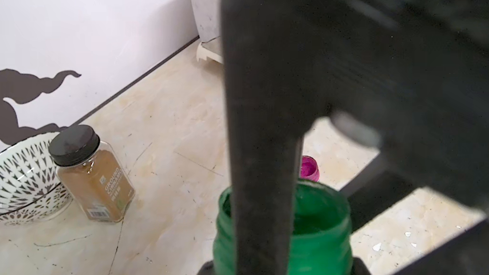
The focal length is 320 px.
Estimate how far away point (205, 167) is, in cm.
42.0
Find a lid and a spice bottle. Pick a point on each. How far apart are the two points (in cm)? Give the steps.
Lid: pixel (72, 147), depth ≈ 31.7 cm
Spice bottle: pixel (91, 174), depth ≈ 32.3 cm
Offset across the image ≈ 3.1 cm
Depth offset = 32.3 − 31.7 = 0.6 cm
Distance = √(offset across the image² + depth offset²) = √(3.1² + 0.6²) = 3.2 cm
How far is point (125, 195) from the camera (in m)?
0.371
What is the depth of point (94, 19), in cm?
54.5
